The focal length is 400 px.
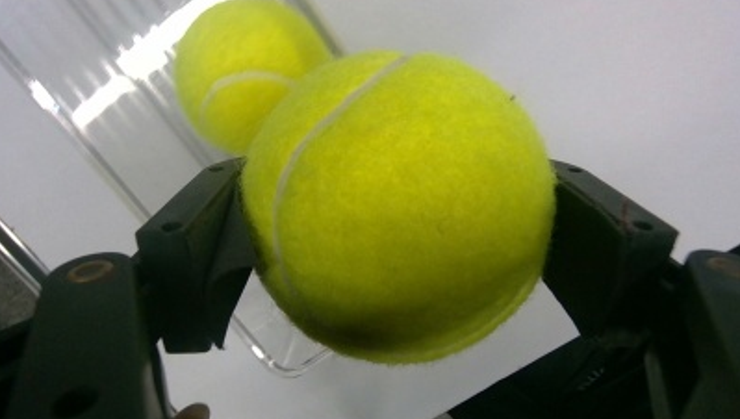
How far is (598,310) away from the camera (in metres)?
0.08

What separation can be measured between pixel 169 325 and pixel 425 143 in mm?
62

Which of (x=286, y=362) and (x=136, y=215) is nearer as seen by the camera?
(x=136, y=215)

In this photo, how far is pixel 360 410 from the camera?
0.26 m

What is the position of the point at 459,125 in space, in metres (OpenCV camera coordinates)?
(0.017, -0.016, 0.079)

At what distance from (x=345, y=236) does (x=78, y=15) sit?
0.21 m

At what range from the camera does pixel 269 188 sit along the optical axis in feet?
0.28

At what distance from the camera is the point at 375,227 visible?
7.7 cm

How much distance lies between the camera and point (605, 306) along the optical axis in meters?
0.08

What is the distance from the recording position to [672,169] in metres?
0.22

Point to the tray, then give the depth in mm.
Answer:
(91,126), 213 mm

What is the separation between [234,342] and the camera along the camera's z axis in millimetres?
245

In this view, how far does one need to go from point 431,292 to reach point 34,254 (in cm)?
25.4

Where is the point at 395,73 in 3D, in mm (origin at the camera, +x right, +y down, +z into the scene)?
(5, -29, 84)

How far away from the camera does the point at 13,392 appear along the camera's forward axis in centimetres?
5.0

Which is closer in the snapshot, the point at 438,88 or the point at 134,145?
the point at 438,88

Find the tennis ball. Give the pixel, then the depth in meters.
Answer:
(397,204), 0.076 meters

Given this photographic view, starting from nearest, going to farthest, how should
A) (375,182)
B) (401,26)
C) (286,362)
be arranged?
1. (375,182)
2. (401,26)
3. (286,362)

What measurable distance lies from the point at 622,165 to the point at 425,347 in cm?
19.6
